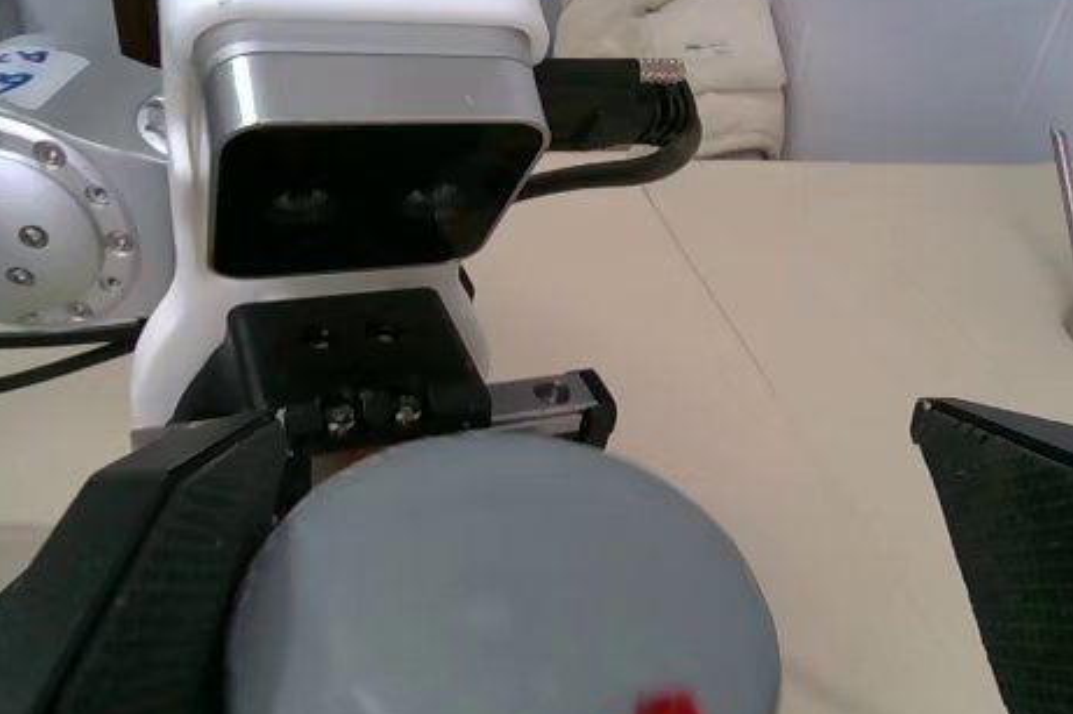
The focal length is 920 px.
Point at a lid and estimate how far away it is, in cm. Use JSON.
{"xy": [503, 682], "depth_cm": 6.9}
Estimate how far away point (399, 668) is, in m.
0.070
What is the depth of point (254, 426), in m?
0.087
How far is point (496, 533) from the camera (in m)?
0.081
